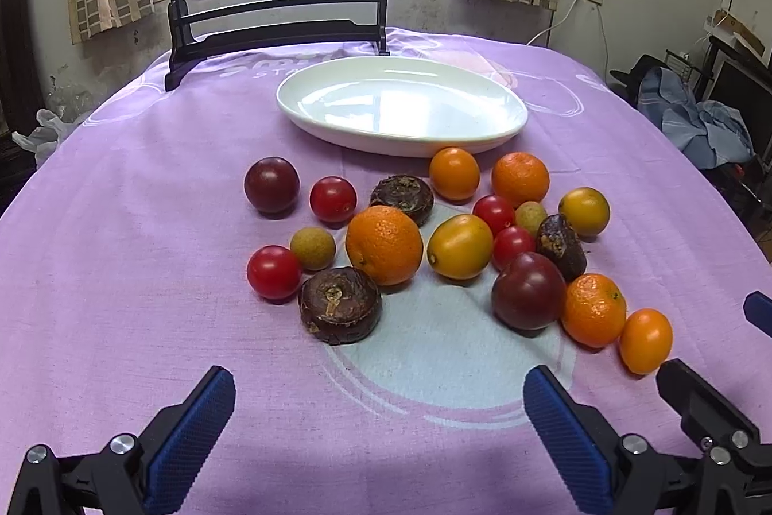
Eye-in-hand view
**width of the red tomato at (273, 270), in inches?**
Around 1.2 in across.

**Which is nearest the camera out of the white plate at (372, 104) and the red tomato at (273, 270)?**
Closer: the red tomato

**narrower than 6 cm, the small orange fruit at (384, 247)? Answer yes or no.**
Yes.

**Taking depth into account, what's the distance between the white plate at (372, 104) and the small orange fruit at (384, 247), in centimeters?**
Roughly 24.3 cm in a straight line.

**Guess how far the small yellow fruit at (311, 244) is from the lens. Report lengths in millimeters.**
Somewhere near 197 mm.

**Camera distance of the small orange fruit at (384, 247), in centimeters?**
I'd say 18.2 cm.

